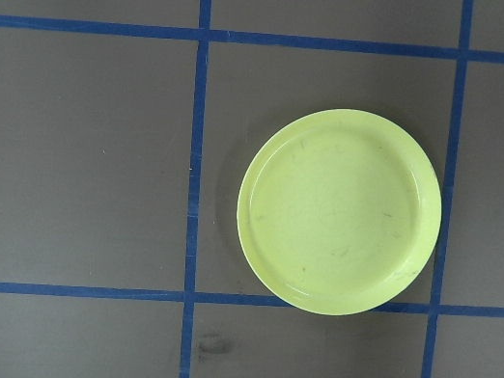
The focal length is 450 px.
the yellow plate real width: 186 millimeters.
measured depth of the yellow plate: 417 millimeters.
